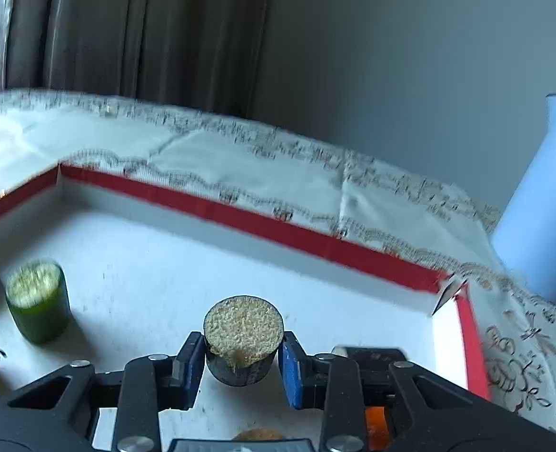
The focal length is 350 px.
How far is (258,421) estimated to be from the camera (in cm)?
14.8

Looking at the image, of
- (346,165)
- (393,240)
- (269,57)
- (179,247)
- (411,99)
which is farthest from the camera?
(269,57)

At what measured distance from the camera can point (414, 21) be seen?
87.4 cm

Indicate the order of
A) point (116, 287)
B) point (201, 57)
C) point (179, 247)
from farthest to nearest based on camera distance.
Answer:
point (201, 57) > point (179, 247) > point (116, 287)

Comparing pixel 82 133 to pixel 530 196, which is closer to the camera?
pixel 530 196

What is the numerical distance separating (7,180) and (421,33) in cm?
105.7

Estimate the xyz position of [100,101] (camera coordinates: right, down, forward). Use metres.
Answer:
(-0.295, -0.220, 0.528)

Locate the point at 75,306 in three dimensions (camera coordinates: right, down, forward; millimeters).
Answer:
(-114, 44, 174)

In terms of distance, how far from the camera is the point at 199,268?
0.744 feet

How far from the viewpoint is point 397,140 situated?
103.7cm

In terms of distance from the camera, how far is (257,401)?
0.157 m

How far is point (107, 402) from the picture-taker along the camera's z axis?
3.09 inches

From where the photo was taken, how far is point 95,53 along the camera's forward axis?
70.6cm

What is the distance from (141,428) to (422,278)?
21.7 centimetres

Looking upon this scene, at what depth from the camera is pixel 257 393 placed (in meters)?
0.161

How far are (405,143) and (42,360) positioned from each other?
1075 millimetres

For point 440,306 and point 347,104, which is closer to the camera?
point 440,306

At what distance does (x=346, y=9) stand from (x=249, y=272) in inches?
41.33

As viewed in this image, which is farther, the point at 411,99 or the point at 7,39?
the point at 411,99

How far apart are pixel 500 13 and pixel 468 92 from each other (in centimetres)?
27.7

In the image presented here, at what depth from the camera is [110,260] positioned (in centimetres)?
21.2

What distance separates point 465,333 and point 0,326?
27.3 cm

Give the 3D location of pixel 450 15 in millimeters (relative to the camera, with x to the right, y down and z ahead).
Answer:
(512, -614, 812)
